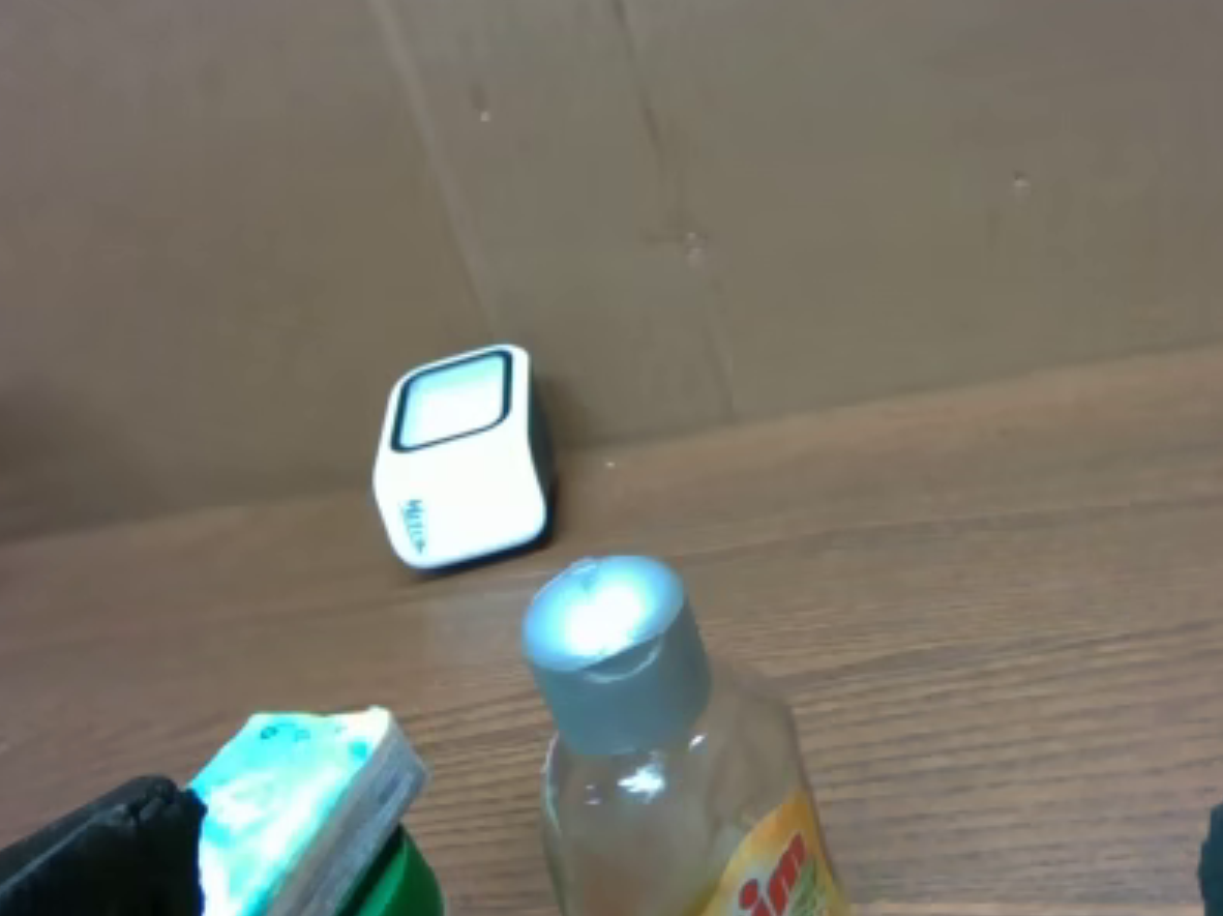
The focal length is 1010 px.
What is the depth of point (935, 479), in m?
0.52
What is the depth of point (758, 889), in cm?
19.3
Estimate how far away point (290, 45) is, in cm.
59.8
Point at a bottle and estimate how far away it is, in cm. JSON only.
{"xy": [687, 855], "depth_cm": 18.6}
